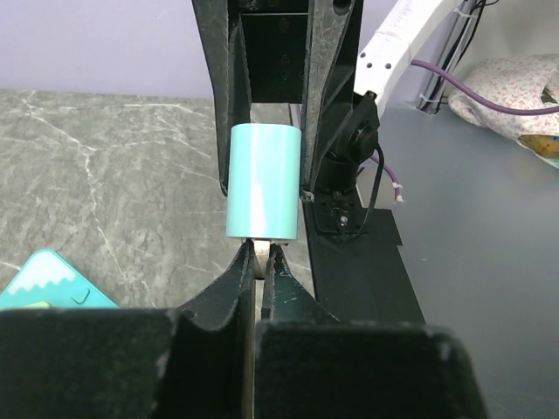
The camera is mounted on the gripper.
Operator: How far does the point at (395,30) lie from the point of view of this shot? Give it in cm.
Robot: 40cm.
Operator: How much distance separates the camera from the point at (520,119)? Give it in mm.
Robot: 615mm.
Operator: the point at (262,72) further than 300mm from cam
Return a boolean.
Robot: False
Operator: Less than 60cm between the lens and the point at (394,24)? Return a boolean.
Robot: True
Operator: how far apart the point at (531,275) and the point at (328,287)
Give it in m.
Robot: 0.27m.
